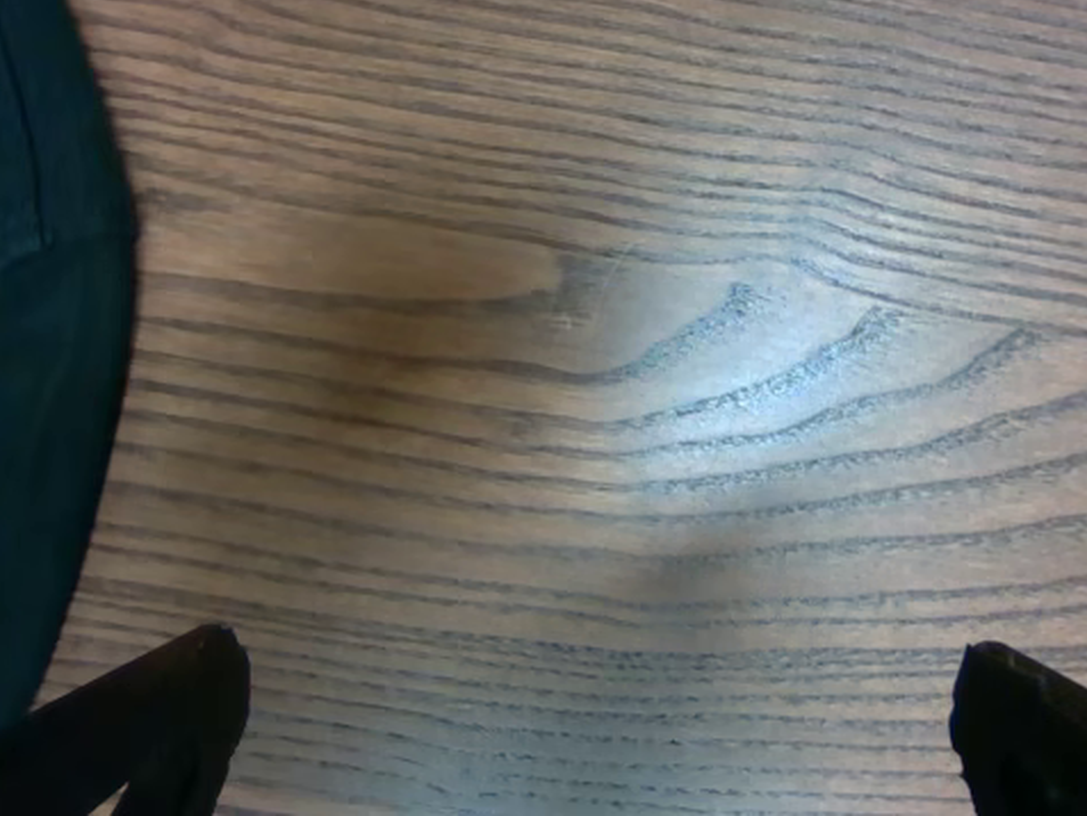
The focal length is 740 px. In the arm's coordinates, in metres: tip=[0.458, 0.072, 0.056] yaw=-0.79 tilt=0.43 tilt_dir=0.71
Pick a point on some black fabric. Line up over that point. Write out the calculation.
Black fabric: pixel (3, 210)
Going straight down, the gripper lands at: (591, 560)
Offset right in the picture ≈ -0.114 m
Offset up in the picture ≈ 0.069 m
Picture right, in the arm's axes = (cos(yaw), sin(yaw)) = (cos(-0.79), sin(-0.79)) = (0.704, -0.710)
Picture up, in the arm's axes = (-sin(yaw), cos(yaw)) = (0.710, 0.704)
Move = offset right · picture right + offset up · picture up = -0.114 · (0.704, -0.710) + 0.069 · (0.710, 0.704) = (-0.031, 0.130) m
Target = tip + move = (0.458, 0.072) + (-0.031, 0.130) = (0.427, 0.202) m
Distance to move = √((-0.031)² + 0.130²) = 0.134 m
Lined up already (within 0.02 m)? 0.134 ≥ 0.02, so no
